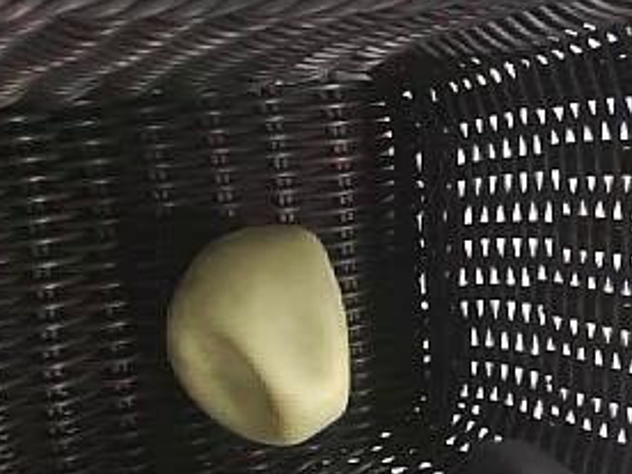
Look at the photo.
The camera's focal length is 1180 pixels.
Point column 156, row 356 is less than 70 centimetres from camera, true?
yes

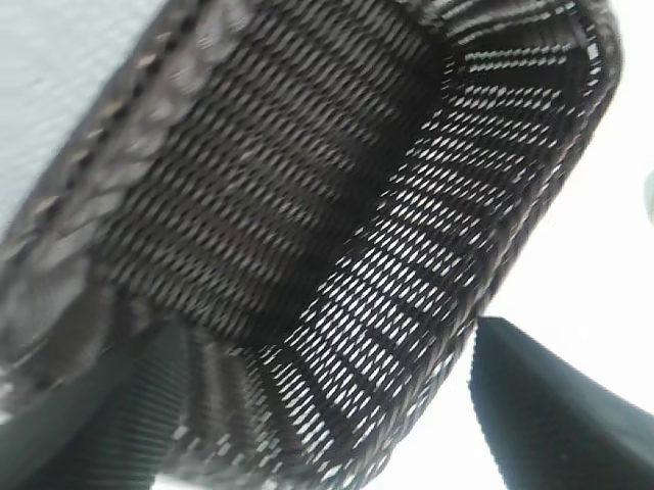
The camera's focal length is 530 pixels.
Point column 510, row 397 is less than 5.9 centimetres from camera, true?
no

